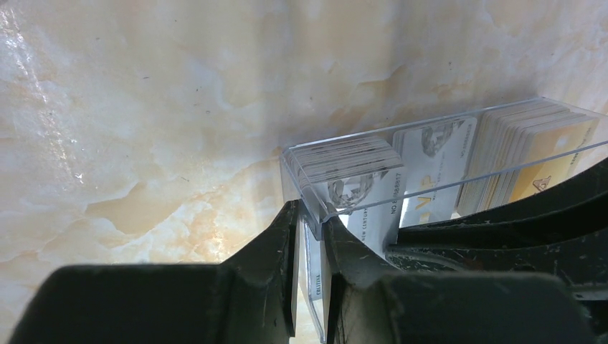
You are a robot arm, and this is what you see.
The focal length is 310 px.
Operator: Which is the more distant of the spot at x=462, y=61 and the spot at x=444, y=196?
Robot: the spot at x=444, y=196
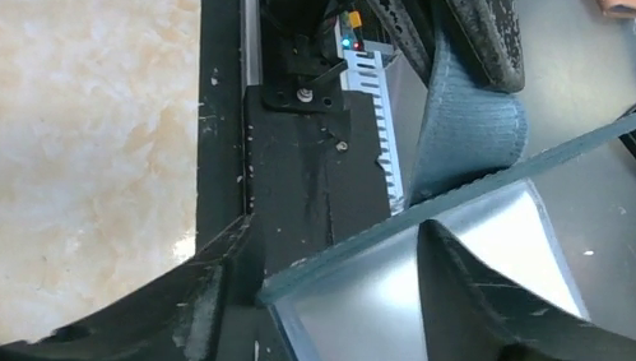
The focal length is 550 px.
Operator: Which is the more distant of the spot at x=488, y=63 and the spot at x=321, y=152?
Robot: the spot at x=321, y=152
